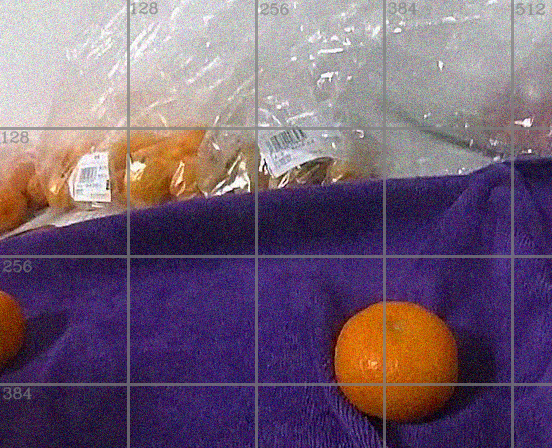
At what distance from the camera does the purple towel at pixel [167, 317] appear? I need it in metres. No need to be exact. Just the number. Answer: 0.22
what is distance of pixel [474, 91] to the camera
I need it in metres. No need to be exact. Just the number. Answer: 0.23
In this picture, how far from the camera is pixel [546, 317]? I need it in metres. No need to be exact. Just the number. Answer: 0.13
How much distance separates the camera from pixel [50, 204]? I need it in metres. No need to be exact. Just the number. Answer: 0.39
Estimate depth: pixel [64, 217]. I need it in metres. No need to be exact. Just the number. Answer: 0.38
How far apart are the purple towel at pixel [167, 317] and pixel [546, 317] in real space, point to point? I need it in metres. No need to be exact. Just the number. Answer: 0.16
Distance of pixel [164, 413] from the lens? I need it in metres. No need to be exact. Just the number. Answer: 0.17
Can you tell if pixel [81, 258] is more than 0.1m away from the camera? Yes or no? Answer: yes
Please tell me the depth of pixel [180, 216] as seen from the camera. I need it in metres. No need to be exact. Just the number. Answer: 0.24
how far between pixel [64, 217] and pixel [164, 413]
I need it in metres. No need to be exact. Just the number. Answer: 0.26
